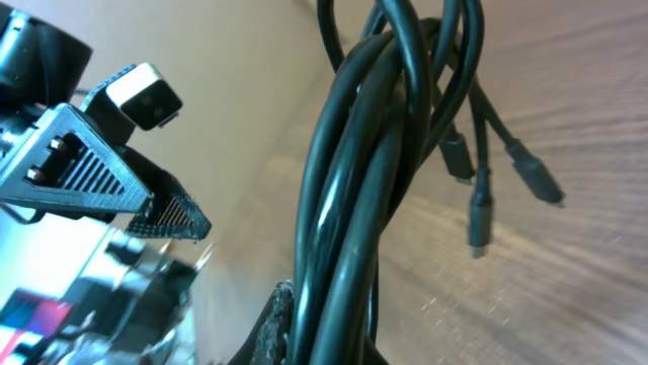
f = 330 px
- the black plug at (534, 172) grip opening: 0.019 metres
